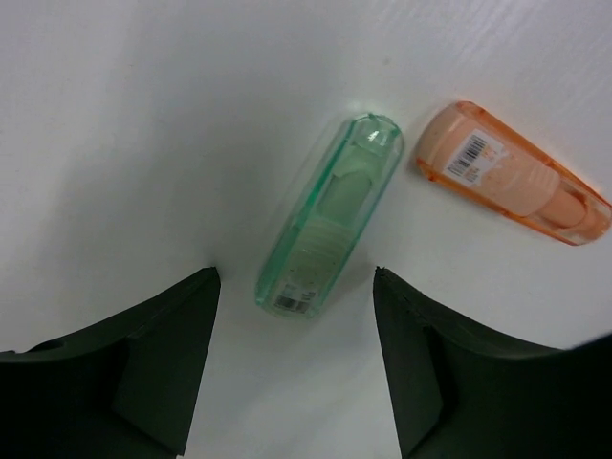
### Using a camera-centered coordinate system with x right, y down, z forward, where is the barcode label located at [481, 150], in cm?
(5.4, -2.5, 11.8)

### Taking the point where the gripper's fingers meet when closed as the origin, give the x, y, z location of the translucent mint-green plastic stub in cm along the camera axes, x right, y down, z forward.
(1.2, -2.0, -1.7)

